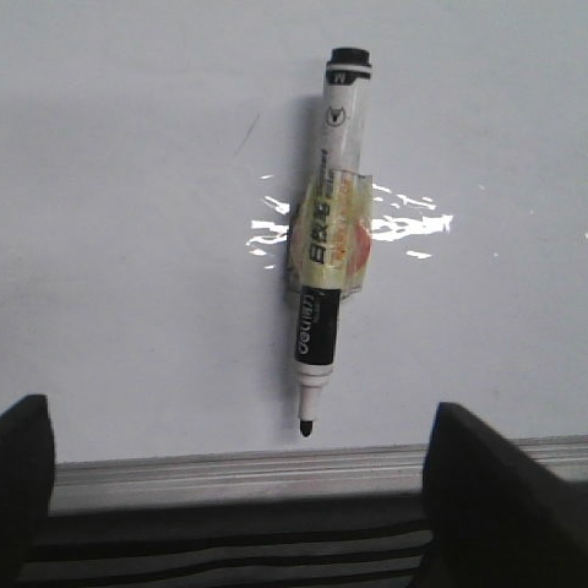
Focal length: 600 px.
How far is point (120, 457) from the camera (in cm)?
23.8
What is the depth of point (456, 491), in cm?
10.1
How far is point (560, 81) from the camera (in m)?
0.228
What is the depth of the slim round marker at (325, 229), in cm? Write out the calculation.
Real span ≈ 13.3 cm
Endpoints: (300, 428), (349, 48)
Apparent span = sqrt((349 - 300)^2 + (428 - 48)^2) = 383 px
Depth = focal length * real span / apparent span = 600 * 13.3 / 383 = 20.8 cm
